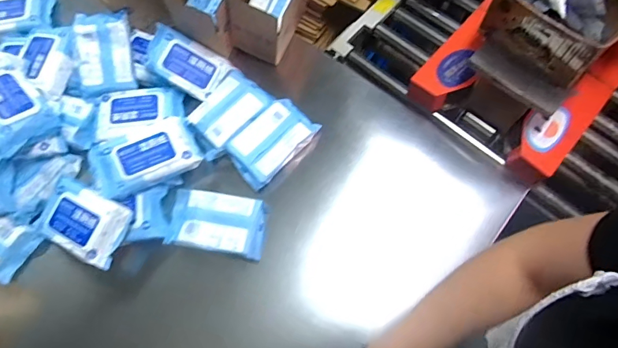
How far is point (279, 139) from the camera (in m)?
0.757
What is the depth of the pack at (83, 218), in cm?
70.4
